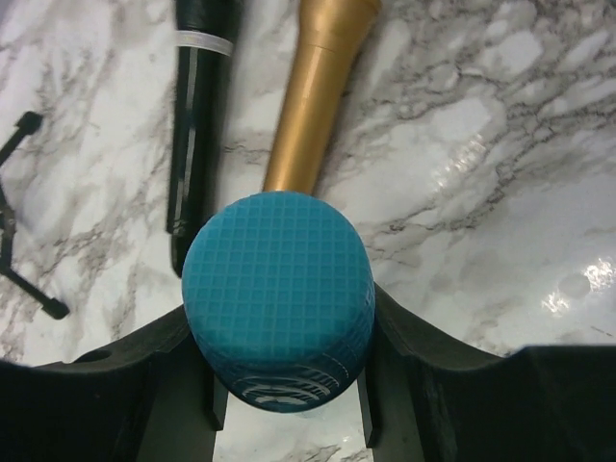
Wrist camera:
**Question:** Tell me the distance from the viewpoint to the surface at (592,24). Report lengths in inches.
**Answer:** 7.7 inches

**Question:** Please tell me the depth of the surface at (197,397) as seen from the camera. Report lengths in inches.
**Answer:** 3.5 inches

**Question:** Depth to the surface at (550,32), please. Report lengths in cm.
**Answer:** 20.2 centimetres

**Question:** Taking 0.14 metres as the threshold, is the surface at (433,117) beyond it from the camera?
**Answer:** yes

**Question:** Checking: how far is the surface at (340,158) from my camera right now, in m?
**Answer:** 0.254 metres

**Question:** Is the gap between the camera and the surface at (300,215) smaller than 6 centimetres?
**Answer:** no

